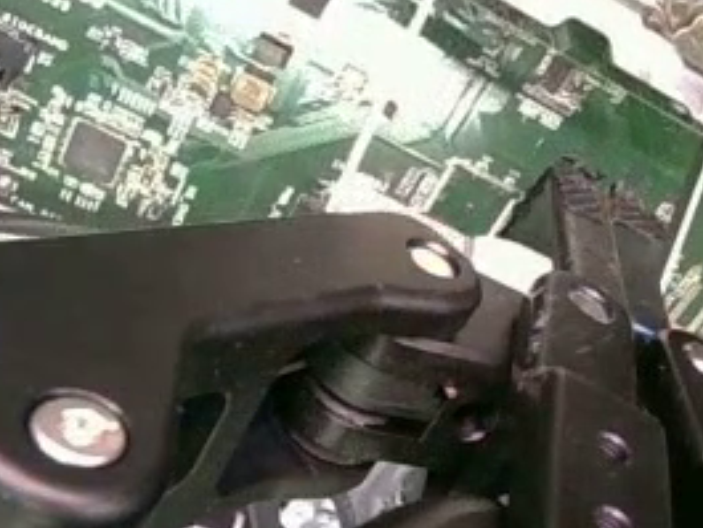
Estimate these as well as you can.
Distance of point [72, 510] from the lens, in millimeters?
Its depth is about 68 mm.
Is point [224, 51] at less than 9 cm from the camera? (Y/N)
N
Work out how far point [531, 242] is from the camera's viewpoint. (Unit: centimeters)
Estimated at 15.3 cm.
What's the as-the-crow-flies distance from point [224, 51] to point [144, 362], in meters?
Roughly 0.142 m.
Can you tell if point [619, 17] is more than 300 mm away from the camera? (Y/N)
N
